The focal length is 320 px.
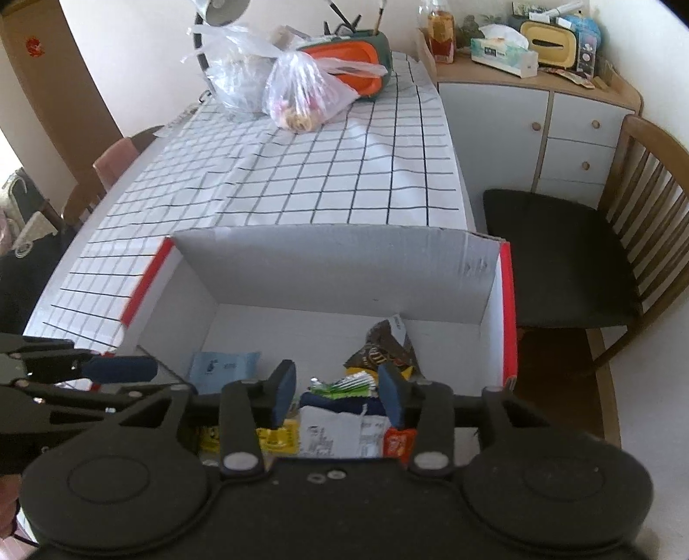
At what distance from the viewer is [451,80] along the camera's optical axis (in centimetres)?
60.3

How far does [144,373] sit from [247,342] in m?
0.129

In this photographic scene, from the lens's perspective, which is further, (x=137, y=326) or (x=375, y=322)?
(x=375, y=322)

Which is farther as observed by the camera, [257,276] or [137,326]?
[257,276]

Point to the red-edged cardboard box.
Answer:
(510, 310)

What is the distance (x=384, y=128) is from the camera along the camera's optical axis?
1.706 ft

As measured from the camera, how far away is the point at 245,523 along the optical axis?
39 millimetres

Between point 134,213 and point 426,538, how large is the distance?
2.193ft

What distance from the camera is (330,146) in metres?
0.510

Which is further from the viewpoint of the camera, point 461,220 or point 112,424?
point 461,220

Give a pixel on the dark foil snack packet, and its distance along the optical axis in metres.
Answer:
(385,347), 0.236 metres

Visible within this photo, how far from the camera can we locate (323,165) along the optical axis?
18.80 inches

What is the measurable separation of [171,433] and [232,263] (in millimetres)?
229

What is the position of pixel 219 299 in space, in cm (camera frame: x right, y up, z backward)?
(-13.6, -2.1, -33.4)

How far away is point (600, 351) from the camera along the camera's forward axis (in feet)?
2.689

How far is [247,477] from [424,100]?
0.683m

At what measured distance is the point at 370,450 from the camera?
16.0 cm

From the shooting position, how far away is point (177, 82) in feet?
3.010

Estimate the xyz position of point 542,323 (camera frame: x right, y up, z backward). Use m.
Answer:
(0.421, -0.087, -0.589)
